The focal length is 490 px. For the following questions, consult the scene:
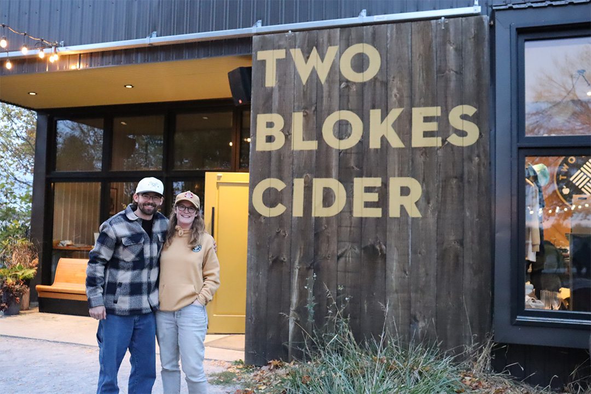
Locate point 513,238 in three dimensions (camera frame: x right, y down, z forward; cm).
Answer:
(206, 39, 468)

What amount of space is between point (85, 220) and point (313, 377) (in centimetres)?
647

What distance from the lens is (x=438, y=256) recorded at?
484 centimetres

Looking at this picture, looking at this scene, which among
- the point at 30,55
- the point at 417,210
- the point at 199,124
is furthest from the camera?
the point at 199,124

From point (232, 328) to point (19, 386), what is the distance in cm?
296

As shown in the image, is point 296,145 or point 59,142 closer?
point 296,145

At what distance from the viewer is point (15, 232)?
8.89 m

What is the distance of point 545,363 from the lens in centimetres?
471

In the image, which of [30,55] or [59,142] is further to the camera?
[59,142]

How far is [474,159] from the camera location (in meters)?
4.82

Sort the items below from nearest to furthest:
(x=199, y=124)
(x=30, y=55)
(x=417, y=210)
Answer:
(x=417, y=210), (x=30, y=55), (x=199, y=124)

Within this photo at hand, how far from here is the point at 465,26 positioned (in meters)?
4.95

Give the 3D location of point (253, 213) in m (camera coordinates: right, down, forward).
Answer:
(-0.46, 0.18, 5.39)

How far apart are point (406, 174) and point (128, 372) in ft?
11.4

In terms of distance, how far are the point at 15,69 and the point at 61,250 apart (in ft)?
11.4

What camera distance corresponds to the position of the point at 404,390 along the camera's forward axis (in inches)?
140

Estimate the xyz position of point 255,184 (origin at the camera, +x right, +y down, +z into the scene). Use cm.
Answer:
(-44, -14, 542)

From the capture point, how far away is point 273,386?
14.1ft

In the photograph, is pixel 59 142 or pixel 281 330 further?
pixel 59 142

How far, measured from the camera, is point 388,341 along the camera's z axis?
4.66 m

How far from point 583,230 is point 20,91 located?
8072mm

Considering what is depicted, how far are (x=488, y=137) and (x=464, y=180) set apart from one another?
0.48 metres

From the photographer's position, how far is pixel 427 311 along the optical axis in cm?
482
